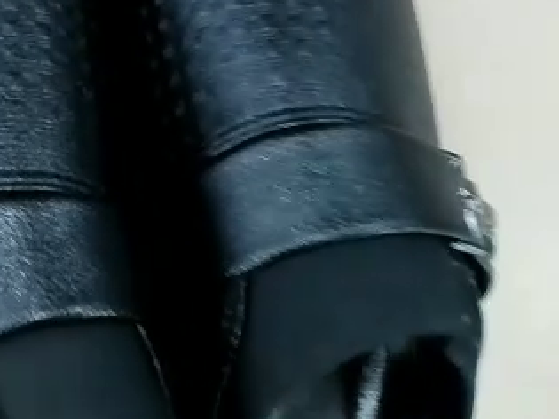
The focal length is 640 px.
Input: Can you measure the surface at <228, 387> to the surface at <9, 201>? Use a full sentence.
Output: Taking depth into account, the surface at <228, 387> and the surface at <9, 201> are 49mm apart.
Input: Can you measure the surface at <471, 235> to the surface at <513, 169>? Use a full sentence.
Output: Taking depth into account, the surface at <471, 235> and the surface at <513, 169> are 127mm apart.
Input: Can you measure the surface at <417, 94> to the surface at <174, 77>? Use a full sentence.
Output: Taking depth into account, the surface at <417, 94> and the surface at <174, 77> are 54mm apart.
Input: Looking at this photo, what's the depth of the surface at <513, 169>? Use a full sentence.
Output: Along the camera's viewing axis, the surface at <513, 169> is 236mm out.
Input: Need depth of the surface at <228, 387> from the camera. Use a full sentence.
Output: The surface at <228, 387> has a depth from the camera of 109mm.
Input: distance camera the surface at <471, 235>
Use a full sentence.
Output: In this image, the depth of the surface at <471, 235> is roughly 122mm.
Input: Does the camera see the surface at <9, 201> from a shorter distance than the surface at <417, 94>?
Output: yes
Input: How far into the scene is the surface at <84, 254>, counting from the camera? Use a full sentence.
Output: In this image, the depth of the surface at <84, 254> is roughly 100mm.
